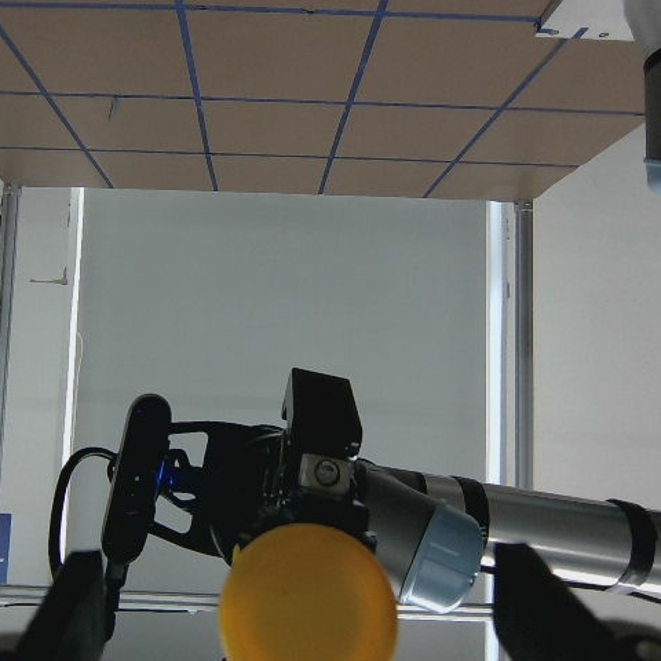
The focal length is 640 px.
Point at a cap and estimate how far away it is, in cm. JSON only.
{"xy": [307, 601], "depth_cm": 20.6}
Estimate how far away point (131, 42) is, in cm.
84.4
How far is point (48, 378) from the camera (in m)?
2.575
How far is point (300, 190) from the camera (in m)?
1.440
